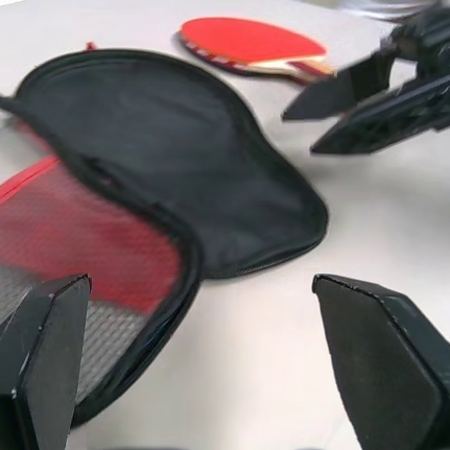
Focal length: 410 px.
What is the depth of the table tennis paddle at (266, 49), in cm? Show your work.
Actual span ≈ 16.0 cm
Opposite edges: (180, 37), (323, 57)
Span in pixels = √((323 - 180)² + (57 - 37)²) = 144 px
Depth = focal length · actual span / span in pixels = 410 · 16.0 / 144 = 45.6 cm
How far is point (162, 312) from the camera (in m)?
0.186
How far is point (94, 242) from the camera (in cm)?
20.6
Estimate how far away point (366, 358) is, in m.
0.080
